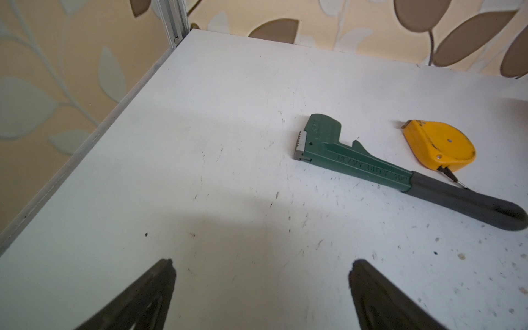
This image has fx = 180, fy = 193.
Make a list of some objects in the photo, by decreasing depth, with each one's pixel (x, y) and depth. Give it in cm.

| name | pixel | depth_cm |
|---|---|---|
| yellow tape measure | [441, 146] | 20.4 |
| green pipe wrench | [319, 145] | 19.5 |

